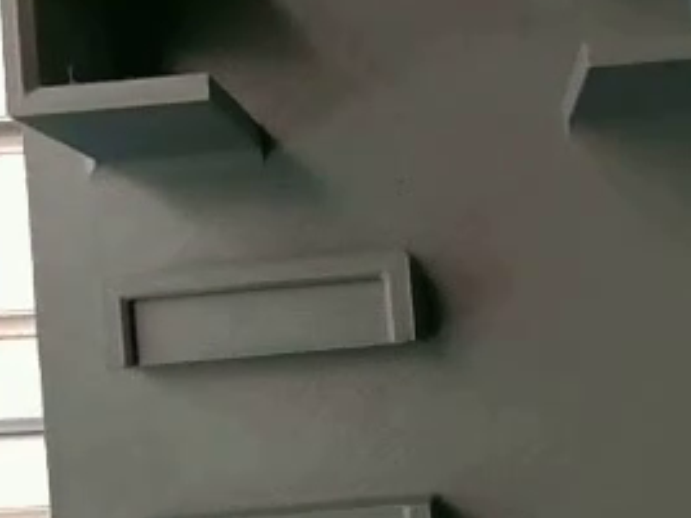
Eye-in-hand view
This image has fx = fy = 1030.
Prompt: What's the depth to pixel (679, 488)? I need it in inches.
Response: roughly 7.5 in

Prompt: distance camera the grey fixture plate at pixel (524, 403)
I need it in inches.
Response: roughly 7.7 in

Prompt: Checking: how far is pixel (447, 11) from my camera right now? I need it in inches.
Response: roughly 8.1 in

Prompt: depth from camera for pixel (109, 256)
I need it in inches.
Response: roughly 8.3 in

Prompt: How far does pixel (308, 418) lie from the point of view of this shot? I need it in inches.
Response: roughly 7.9 in

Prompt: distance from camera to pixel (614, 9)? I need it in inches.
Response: roughly 7.9 in

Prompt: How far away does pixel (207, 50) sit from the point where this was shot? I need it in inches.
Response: roughly 8.3 in

